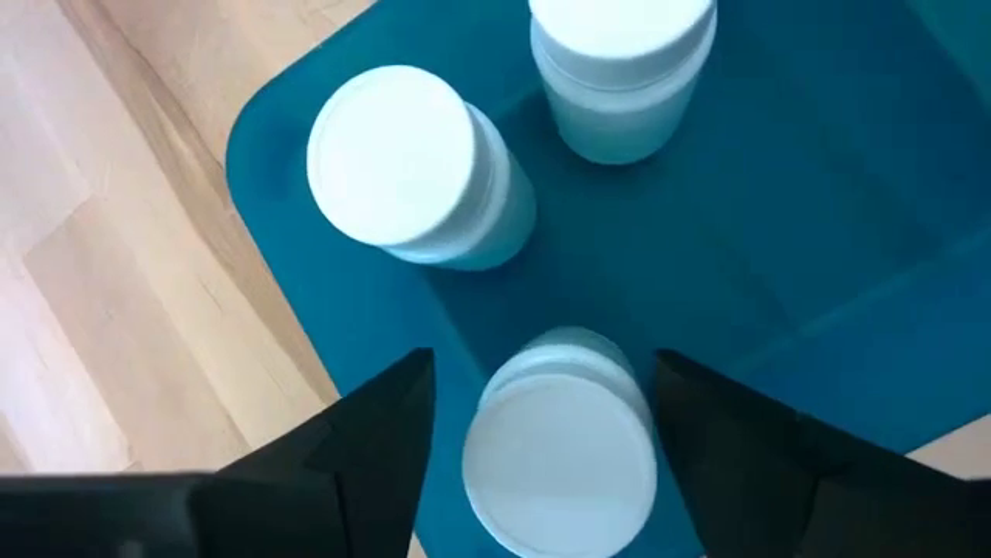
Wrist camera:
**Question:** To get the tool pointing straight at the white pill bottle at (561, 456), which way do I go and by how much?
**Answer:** 0.1 centimetres right, 0.3 centimetres down

